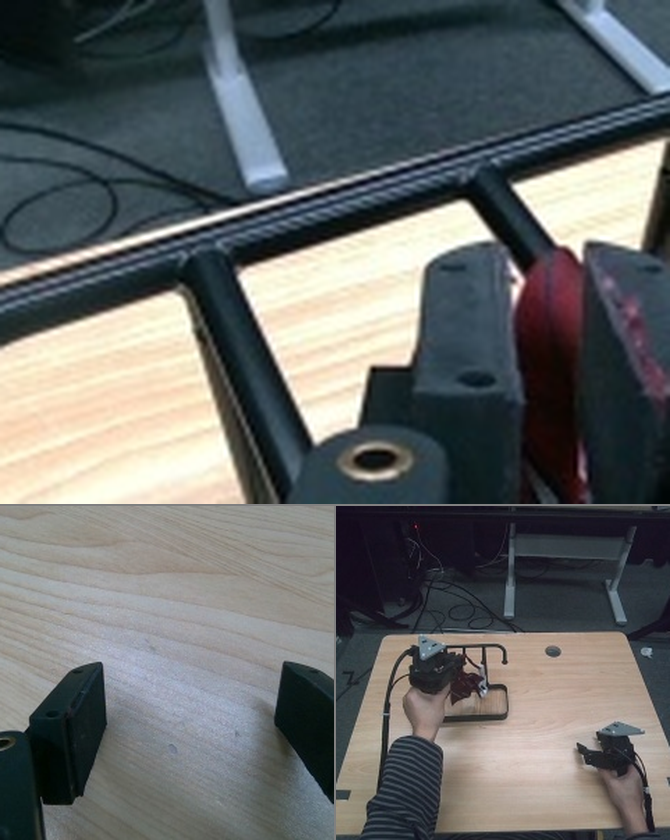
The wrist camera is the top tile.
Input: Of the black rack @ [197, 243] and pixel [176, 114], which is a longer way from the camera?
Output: Pixel [176, 114].
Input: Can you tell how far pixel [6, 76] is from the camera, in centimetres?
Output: About 180.0 centimetres.
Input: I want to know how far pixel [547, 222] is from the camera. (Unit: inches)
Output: About 16.3 inches.
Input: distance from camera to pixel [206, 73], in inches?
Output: About 69.4 inches.
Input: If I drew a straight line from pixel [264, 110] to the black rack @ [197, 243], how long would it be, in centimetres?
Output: About 152.2 centimetres.
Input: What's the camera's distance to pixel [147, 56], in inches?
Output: About 72.0 inches.
